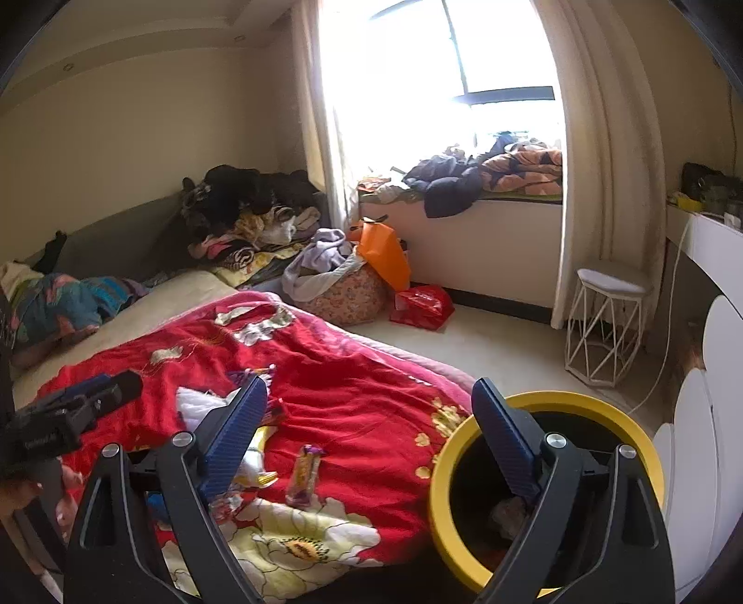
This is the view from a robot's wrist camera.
If this photo were cut into a left photo and a right photo, which one, right or left, would the yellow-rimmed black bin seen at [548, 404] mostly be missing from?
(A) left
(B) right
A

If the image were mistakenly rotated 180 degrees, which side of centre would the yellow-rimmed black bin seen at [548, 404] land on, right or left?
(A) right
(B) left
B

